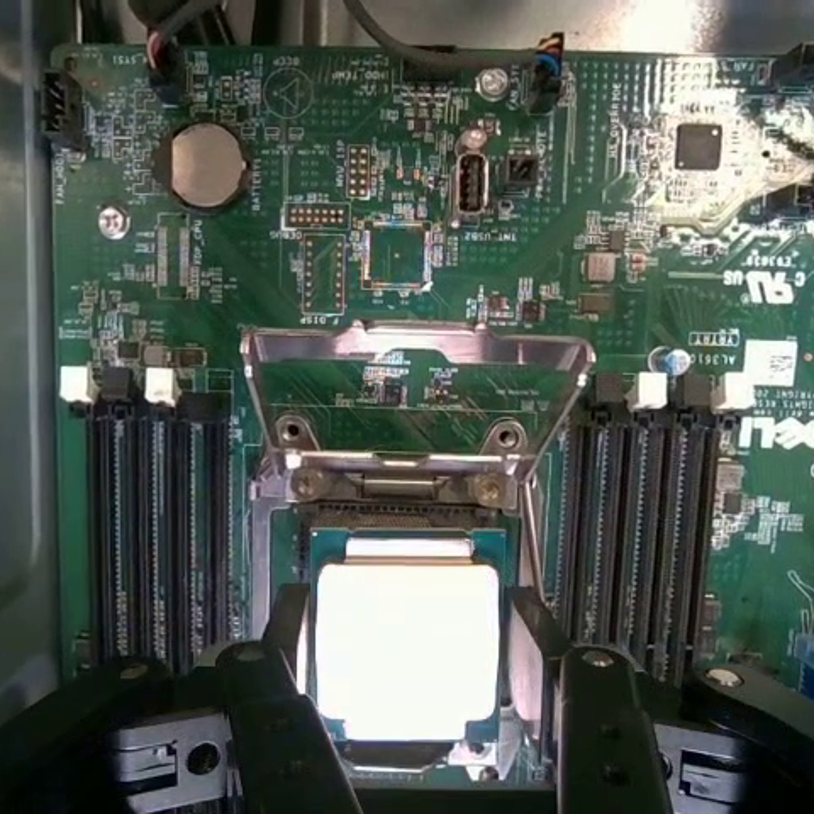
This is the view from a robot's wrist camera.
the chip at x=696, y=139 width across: 0.011 metres
